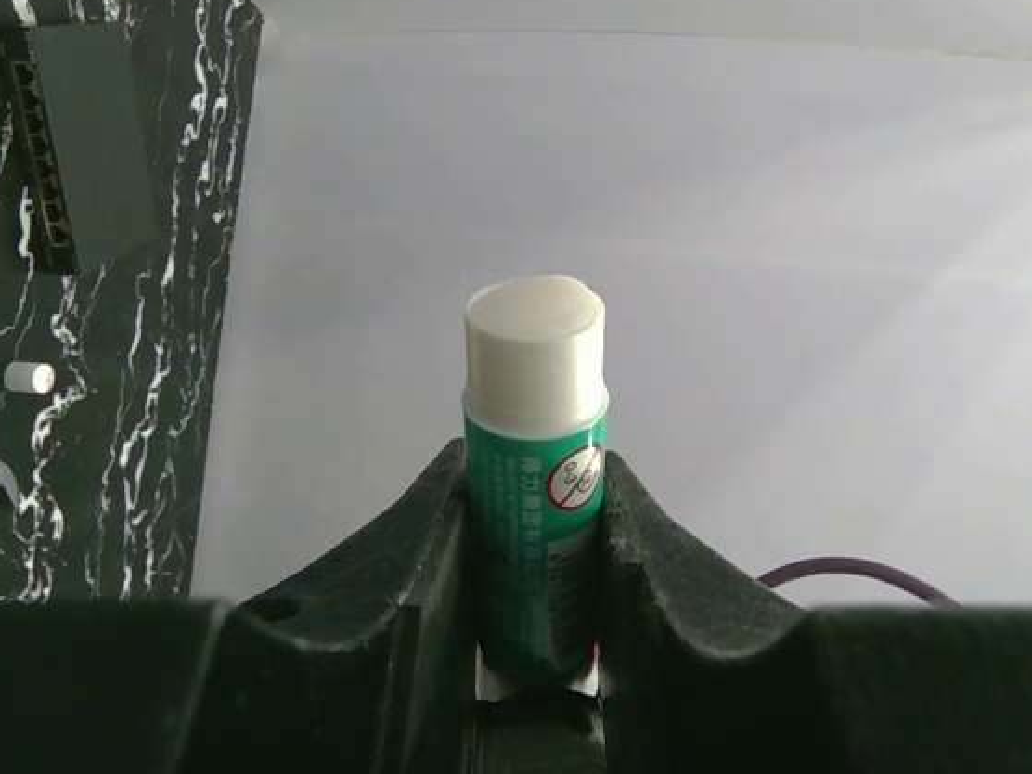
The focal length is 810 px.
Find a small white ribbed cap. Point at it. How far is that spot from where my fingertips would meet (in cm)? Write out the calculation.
Where the fingertips would meet: at (535, 461), depth: about 14.9 cm
Small white ribbed cap: at (537, 316), depth: about 10.0 cm
Ahead = object depth - fingertip depth = 10.0 - 14.9 = -4.9 cm
Right of the fingertips: about 0.1 cm
Down from the fingertips: about -2.4 cm
Total distance = sqrt(ahead^2 + right^2 + down^2) = sqrt((-4.9)^2 + 0.1^2 + (-2.4)^2) = 5.5 cm
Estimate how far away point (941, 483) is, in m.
0.74
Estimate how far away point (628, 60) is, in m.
0.85
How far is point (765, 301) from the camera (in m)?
0.79
